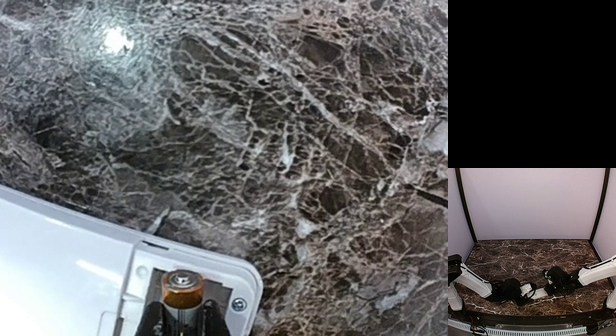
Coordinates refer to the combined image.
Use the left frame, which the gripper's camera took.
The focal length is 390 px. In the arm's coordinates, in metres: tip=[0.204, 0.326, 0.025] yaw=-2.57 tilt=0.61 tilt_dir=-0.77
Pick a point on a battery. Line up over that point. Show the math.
Battery: at (182, 290)
Where the gripper would land: (181, 317)
Gap right in the image ≈ 0.002 m
Gap up in the image ≈ 0.010 m
Image right, in the arm's axes = (cos(yaw), sin(yaw)) = (cos(-2.57), sin(-2.57)) = (-0.841, -0.541)
Image up, in the arm's axes = (-sin(yaw), cos(yaw)) = (0.541, -0.841)
Move = gap right · image right + gap up · image up = 0.002 · (-0.841, -0.541) + 0.010 · (0.541, -0.841) = (0.004, -0.009) m
New position = tip + move = (0.204, 0.326) + (0.004, -0.009) = (0.208, 0.317) m
Length of the move = √(0.004² + (-0.009)²) = 0.010 m
Already lined up (within 0.02 m)? 0.010 < 0.02, so yes
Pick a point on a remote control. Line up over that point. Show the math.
Remote control: at (32, 282)
Where the gripper would land: (181, 317)
Gap right in the image ≈ -0.044 m
Gap up in the image ≈ 0.006 m
Image right, in the arm's axes = (cos(yaw), sin(yaw)) = (cos(-2.57), sin(-2.57)) = (-0.841, -0.541)
Image up, in the arm's axes = (-sin(yaw), cos(yaw)) = (0.541, -0.841)
Move = gap right · image right + gap up · image up = -0.044 · (-0.841, -0.541) + 0.006 · (0.541, -0.841) = (0.040, 0.019) m
New position = tip + move = (0.204, 0.326) + (0.040, 0.019) = (0.244, 0.345) m
Length of the move = √(0.040² + 0.019²) = 0.044 m
Already lined up (within 0.02 m)? 0.044 ≥ 0.02, so no
